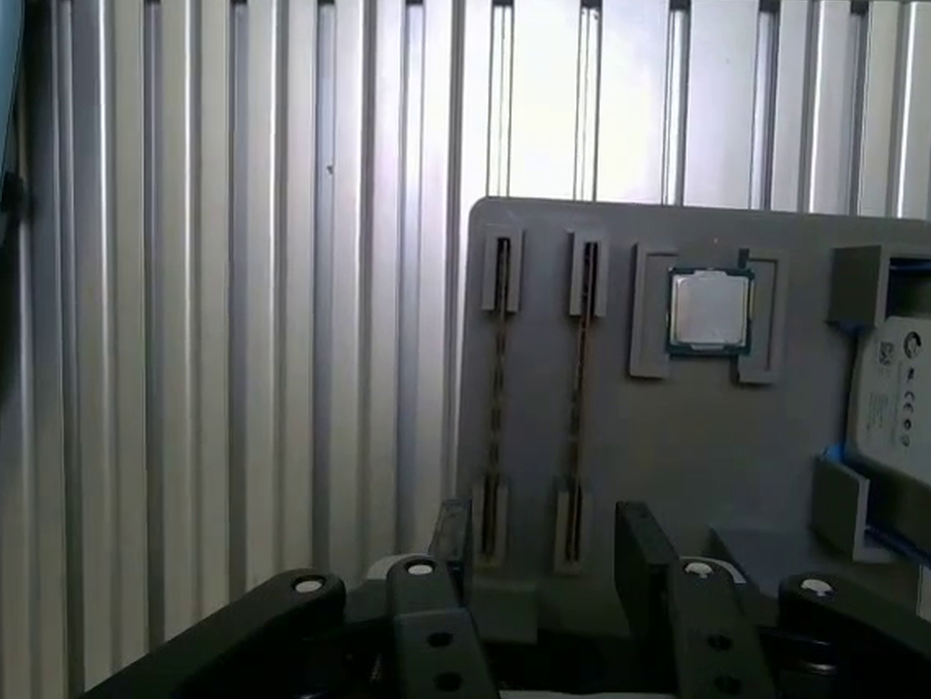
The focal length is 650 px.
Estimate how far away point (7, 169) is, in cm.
27.4
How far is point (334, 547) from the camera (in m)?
0.302
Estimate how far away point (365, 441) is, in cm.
29.9
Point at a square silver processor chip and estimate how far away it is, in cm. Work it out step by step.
Location: (711, 304)
Endpoints: (708, 351), (710, 270)
Apparent span = √((710 − 708)² + (351 − 270)²) = 81 px
Real span ≈ 3.5 cm
Depth = focal length × real span / apparent span = 650 × 3.5 / 81 = 28.1 cm
